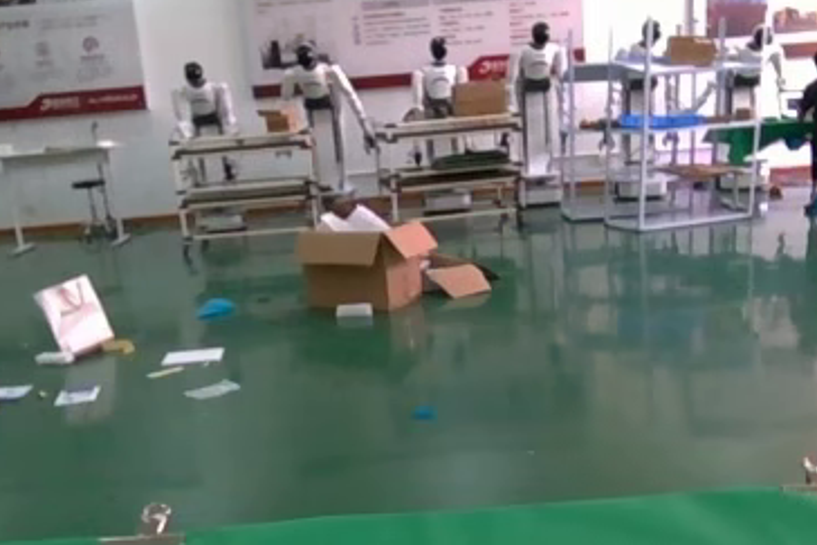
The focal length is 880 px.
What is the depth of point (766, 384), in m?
3.399
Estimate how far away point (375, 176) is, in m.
6.837
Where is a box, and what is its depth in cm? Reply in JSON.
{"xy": [349, 270], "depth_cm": 443.9}
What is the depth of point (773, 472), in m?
2.690
